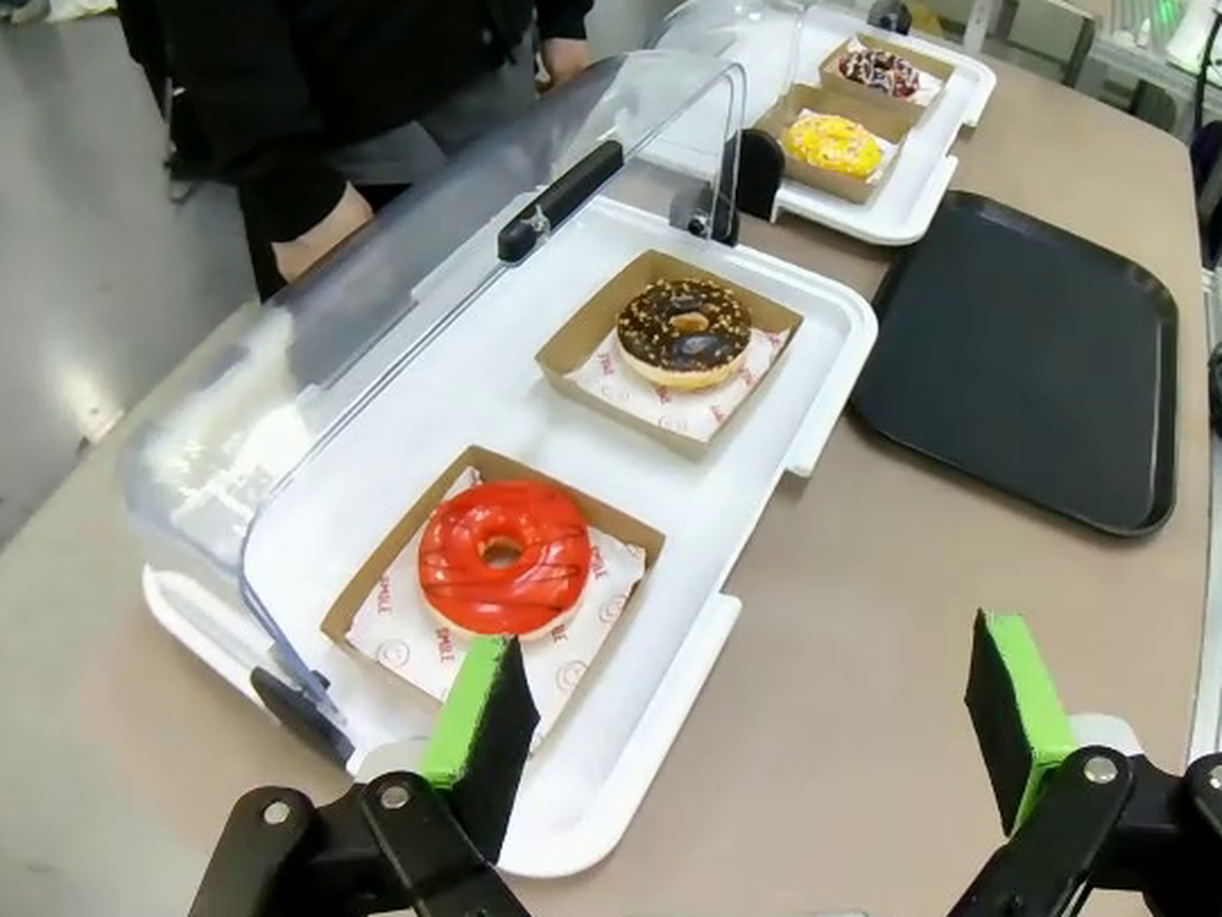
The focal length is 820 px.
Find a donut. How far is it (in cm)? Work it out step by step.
Position in the image: (521, 517)
Endpoints: (419, 558), (589, 558)
Span in the image = 589 - 419 = 170 px
Physical span: about 9.1 cm
Depth = focal length * physical span / span in the image = 820 * 9.1 / 170 = 43.9 cm
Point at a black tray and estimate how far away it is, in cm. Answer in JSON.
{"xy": [1023, 358], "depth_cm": 62.2}
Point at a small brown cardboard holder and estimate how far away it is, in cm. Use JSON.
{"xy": [575, 340], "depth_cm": 54.7}
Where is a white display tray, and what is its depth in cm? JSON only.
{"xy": [471, 390], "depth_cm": 53.3}
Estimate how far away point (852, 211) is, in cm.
71.7
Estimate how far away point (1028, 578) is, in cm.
48.1
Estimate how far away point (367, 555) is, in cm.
44.3
